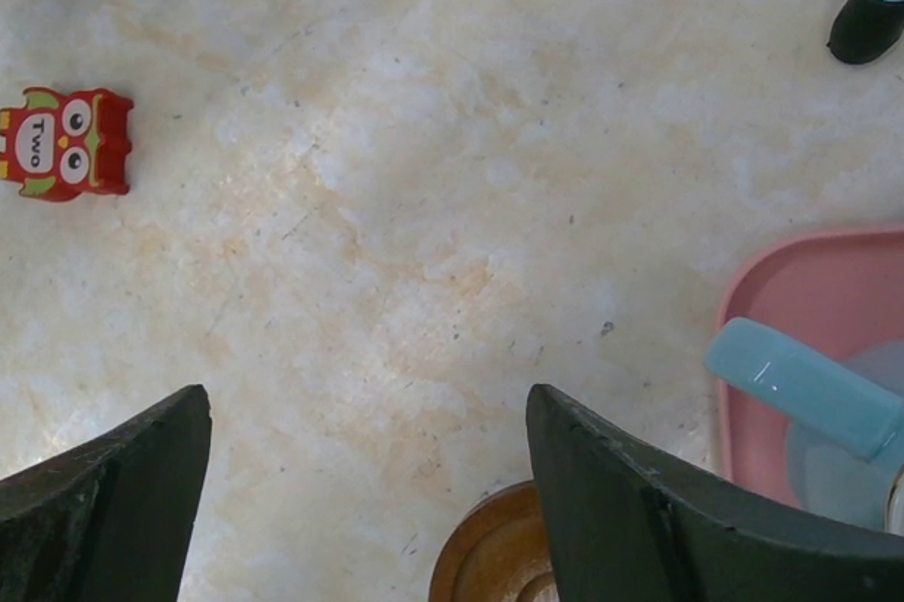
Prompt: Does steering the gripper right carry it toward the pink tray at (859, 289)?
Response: Yes

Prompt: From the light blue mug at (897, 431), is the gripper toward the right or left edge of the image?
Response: left

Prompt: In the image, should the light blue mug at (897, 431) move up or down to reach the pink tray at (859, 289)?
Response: up

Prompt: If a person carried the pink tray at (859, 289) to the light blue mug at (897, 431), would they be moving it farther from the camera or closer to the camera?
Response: closer

